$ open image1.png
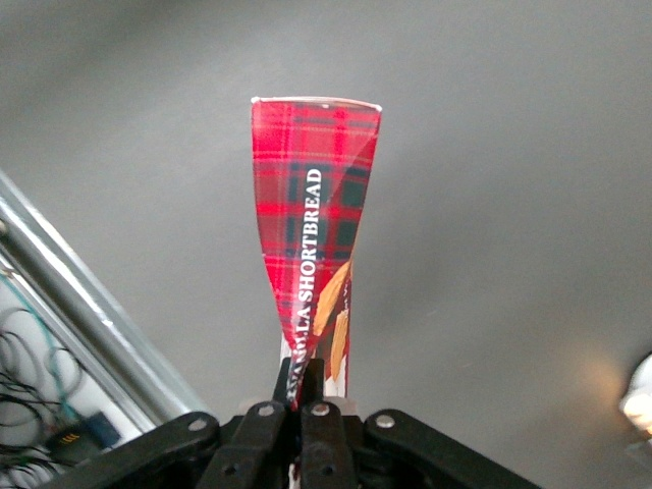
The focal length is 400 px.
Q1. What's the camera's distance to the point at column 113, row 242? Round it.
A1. 22 inches

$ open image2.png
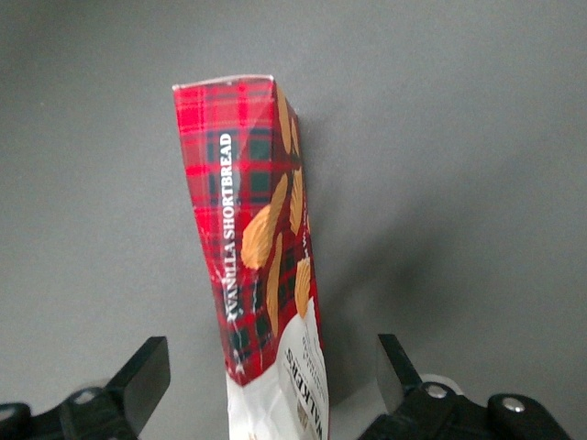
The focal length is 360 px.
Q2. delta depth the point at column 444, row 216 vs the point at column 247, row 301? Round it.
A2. 4 inches

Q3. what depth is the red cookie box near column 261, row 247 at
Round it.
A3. 6 inches

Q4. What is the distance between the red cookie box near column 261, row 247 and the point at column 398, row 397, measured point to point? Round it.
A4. 3 inches

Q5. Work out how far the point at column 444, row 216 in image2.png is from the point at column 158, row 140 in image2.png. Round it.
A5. 8 inches

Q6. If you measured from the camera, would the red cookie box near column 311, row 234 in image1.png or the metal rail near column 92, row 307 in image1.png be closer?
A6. the red cookie box

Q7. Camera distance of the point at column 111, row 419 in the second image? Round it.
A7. 3 inches

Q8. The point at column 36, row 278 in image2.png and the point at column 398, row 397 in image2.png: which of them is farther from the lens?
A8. the point at column 36, row 278 in image2.png

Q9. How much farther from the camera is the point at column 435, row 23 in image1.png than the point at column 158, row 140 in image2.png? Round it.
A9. 10 inches

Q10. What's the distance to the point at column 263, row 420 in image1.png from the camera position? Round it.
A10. 4 inches

